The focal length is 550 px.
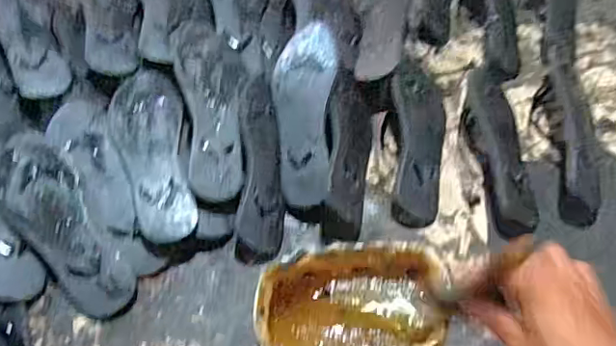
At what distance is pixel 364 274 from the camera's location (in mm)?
605

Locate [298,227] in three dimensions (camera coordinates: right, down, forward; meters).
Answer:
(-0.012, 0.068, 0.685)

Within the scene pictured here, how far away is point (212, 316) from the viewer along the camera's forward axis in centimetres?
63.0

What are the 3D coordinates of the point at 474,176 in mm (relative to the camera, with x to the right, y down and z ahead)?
(218, 5, 718)

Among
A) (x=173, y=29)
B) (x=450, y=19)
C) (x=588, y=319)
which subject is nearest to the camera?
(x=588, y=319)

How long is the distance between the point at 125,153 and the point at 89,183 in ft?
0.18

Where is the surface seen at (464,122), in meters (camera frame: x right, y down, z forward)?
(0.213, -0.068, 0.747)

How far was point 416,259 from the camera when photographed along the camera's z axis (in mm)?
585

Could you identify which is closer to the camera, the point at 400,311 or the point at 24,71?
the point at 400,311

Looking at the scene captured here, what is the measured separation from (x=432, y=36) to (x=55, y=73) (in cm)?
53.6

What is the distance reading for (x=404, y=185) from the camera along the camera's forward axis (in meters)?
0.67

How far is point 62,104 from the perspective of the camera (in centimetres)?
69.9

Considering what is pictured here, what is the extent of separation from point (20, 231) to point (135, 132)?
17.2cm

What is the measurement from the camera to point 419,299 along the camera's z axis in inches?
23.01

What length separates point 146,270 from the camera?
0.64 metres

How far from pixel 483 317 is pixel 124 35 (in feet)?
1.92

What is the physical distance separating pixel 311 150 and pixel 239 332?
0.756 feet

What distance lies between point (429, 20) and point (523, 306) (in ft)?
1.73

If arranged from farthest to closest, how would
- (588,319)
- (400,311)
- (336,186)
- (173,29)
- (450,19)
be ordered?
(450,19) → (173,29) → (336,186) → (400,311) → (588,319)

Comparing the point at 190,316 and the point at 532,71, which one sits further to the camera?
the point at 532,71

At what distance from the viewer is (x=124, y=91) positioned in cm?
71.3

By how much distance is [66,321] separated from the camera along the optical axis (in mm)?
615

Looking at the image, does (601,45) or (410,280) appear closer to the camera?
(410,280)
